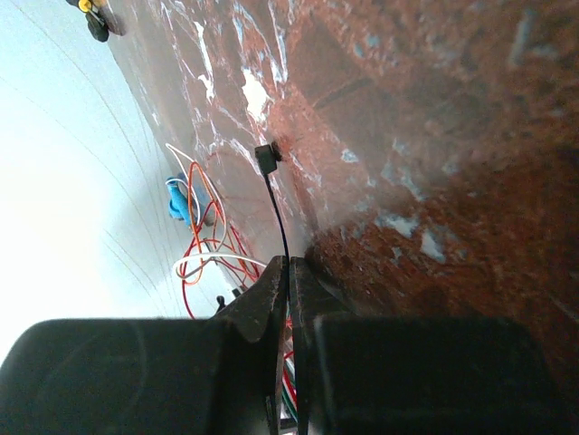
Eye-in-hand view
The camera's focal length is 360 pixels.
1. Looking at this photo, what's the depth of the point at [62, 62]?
57.9 centimeters
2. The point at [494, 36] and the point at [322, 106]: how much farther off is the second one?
3.8 centimeters
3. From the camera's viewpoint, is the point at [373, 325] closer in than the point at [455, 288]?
Yes
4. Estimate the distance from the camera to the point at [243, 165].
16.1 centimeters
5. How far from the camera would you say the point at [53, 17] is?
55.7 centimeters
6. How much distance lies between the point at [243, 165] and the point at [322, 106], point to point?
8.9 centimeters
